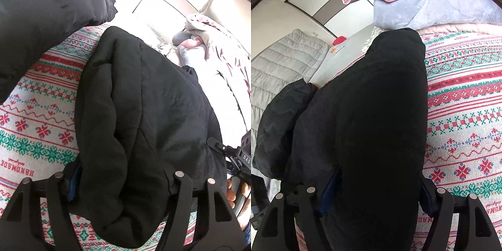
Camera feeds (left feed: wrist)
From where the picture was taken, the surface at (39, 190) is about 6 centimeters away.
Along the optical axis, the surface at (201, 81) is offset behind the surface at (67, 69) by 25 centimeters.
The surface at (56, 83) appears at a camera distance of 14 centimeters.
Comparing the surface at (113, 89) and the surface at (78, 82), the smaller distance from the camera belongs to the surface at (113, 89).
Seen from the camera, the patterned blanket at pixel (32, 123) lies at a depth of 11 centimeters.
distance from the surface at (113, 89) to the patterned blanket at pixel (32, 123) is roughly 10 centimeters
The actual distance between the surface at (86, 124) and the surface at (201, 81) is close to 50 centimeters.
